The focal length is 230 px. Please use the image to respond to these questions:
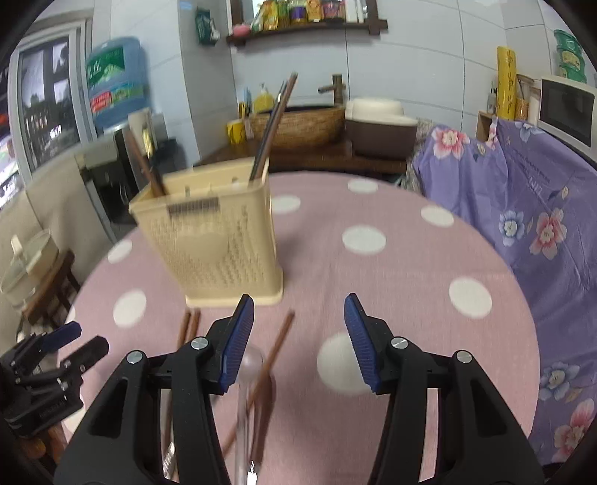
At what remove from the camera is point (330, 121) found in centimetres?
70.2

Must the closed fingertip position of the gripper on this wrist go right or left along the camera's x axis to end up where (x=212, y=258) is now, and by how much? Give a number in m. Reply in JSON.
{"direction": "left", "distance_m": 0.090}

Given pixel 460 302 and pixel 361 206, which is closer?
pixel 460 302

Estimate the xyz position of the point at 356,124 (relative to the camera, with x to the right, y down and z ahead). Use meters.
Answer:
(0.168, -0.342, 0.601)

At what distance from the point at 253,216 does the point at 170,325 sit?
191 millimetres

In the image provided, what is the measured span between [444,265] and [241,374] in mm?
305

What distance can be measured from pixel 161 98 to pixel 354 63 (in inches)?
34.61

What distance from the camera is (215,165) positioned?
764mm

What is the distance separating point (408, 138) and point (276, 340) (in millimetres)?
643

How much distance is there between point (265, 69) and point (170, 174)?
2.276 ft

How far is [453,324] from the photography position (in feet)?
0.705

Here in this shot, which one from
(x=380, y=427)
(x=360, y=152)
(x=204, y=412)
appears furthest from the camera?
(x=360, y=152)

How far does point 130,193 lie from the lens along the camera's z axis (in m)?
0.698

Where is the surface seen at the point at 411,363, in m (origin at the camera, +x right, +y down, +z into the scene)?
(0.037, 0.041, 0.061)

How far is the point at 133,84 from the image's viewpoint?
562 mm

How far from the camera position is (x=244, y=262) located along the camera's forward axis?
23.1cm

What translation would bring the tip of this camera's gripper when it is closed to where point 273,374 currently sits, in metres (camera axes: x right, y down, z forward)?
(-0.027, 0.096, 0.070)

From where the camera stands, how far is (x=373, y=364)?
0.069m

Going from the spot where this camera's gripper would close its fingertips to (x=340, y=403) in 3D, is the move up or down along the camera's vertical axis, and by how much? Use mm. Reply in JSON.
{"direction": "down", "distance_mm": 113}

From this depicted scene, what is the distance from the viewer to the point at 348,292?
27.6 centimetres

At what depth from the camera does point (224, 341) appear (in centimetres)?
7.8

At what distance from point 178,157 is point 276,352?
3.184 ft

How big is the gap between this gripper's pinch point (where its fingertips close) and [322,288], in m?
0.161

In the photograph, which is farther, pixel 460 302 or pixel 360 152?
pixel 360 152

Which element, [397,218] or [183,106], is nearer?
[397,218]

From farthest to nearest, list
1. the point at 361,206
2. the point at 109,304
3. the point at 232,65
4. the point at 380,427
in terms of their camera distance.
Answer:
the point at 232,65 → the point at 361,206 → the point at 109,304 → the point at 380,427

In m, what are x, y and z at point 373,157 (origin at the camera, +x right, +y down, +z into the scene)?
(0.233, -0.259, 0.660)
